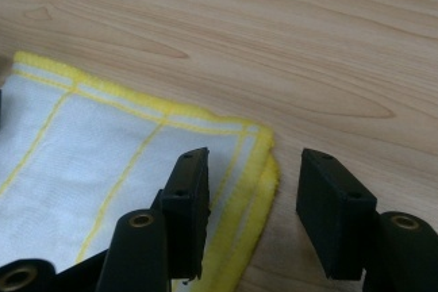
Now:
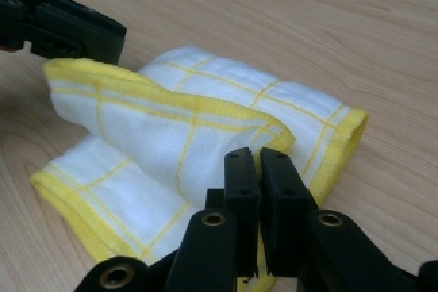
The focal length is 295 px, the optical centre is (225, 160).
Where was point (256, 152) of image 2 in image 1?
moved
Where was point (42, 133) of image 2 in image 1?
out of view
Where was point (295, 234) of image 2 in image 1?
on the gripper
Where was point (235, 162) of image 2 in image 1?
on the gripper
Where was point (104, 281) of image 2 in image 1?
on the gripper
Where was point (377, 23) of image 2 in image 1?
[168, 94]
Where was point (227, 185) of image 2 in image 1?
on the gripper
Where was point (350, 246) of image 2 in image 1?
on the gripper
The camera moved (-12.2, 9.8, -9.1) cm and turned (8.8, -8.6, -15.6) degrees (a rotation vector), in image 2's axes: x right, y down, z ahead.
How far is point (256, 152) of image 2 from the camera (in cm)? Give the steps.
Match in image 1: it moved, so can't triangulate
Depth ≈ 10.0 cm
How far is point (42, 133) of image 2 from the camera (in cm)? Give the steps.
Match in image 1: out of view, so can't triangulate
Depth ≈ 19.5 cm
